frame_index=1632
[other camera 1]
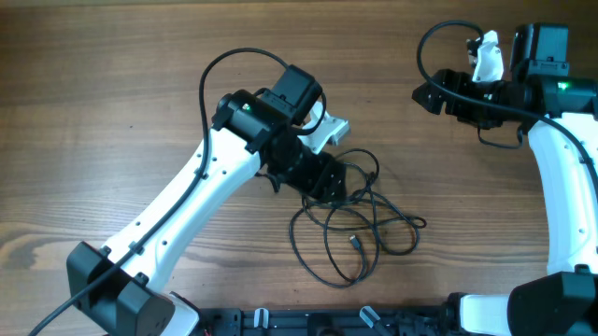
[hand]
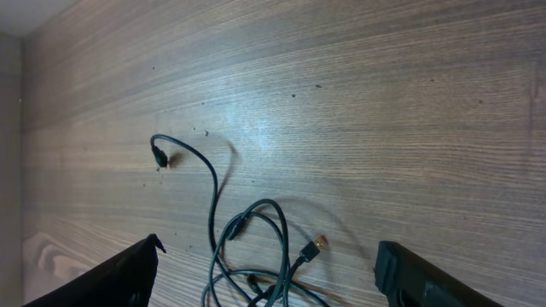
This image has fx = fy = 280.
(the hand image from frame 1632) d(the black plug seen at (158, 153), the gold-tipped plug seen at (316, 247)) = 29.6 cm.
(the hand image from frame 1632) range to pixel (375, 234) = 28.6 cm.
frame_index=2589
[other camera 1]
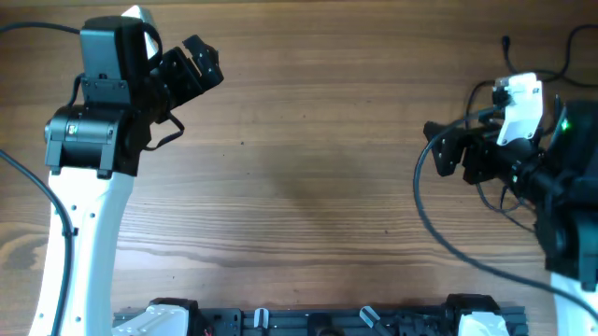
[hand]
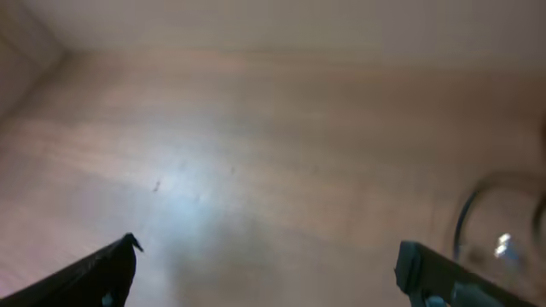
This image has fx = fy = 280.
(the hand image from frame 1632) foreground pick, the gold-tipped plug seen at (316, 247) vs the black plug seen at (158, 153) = The gold-tipped plug.
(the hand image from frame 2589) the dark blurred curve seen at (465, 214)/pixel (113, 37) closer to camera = The dark blurred curve seen at (465, 214).
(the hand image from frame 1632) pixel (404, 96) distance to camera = 27.2 cm.
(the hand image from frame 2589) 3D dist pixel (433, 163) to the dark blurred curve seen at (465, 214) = 8.8 cm.
